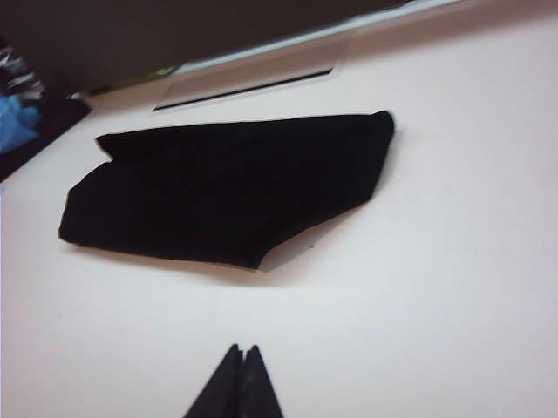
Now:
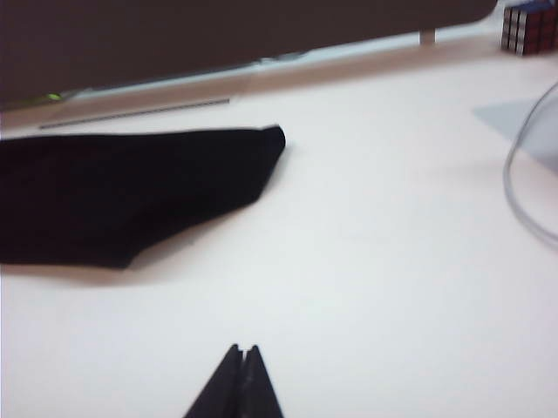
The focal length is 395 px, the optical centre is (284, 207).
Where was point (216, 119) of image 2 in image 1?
[319, 95]
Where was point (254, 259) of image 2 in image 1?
[373, 266]
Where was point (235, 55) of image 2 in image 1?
[334, 15]
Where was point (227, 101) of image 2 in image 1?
[329, 71]
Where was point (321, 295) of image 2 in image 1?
[445, 314]
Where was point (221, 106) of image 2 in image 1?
[323, 78]
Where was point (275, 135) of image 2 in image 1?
[384, 121]
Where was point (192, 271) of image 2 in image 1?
[316, 275]
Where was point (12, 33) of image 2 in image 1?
[120, 17]
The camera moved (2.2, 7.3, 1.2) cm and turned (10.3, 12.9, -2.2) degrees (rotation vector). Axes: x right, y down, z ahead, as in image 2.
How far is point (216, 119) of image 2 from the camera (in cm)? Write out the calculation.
In image 1: (319, 95)
Lens distortion: small
With the camera's turn undone = (319, 95) rotated by (-10.3, -12.9, 2.2) degrees = (233, 168)
Parallax in y = 168 − 119 = 49 px
Pixels from centre = 168 − 207 = -39 px
Depth = (focal length × move down − pixels from centre × move ahead) ÷ parallax = (395 × 7.3 − (-39) × 1.2) ÷ 49 = (2883.5 − (-46.8)) ÷ 49 = 2930.3 ÷ 49 = 59.8 cm
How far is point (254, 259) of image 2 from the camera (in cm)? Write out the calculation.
In image 1: (373, 266)
Lens distortion: small
With the camera's turn undone = (373, 266) rotated by (-10.3, -12.9, 2.2) degrees = (281, 341)
Parallax in y = 341 − 259 = 82 px
Pixels from centre = 341 − 207 = 134 px
Depth = (focal length × move down − pixels from centre × move ahead) ÷ parallax = (395 × 7.3 − 134 × 1.2) ÷ 82 = (2883.5 − 160.8) ÷ 82 = 2722.7 ÷ 82 = 33.2 cm
